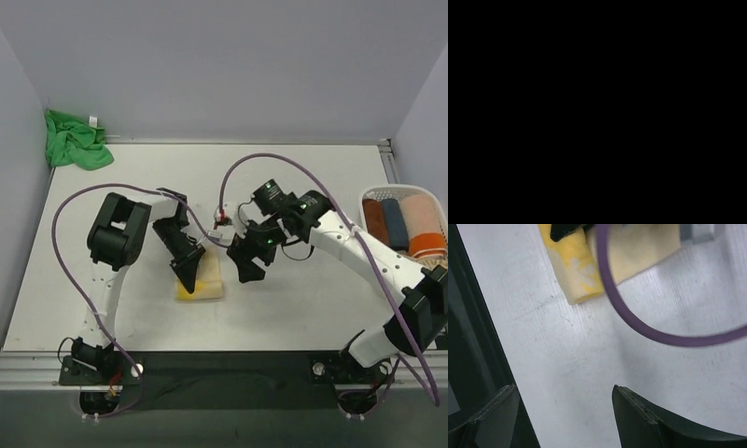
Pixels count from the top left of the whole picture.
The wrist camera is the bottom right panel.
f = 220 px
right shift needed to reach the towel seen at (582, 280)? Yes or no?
Yes.
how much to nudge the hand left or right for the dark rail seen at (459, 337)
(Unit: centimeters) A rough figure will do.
18 cm to the left.
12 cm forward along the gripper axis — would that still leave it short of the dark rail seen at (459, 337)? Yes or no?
Yes.
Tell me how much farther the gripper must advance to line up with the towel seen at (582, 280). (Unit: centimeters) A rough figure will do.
15 cm.
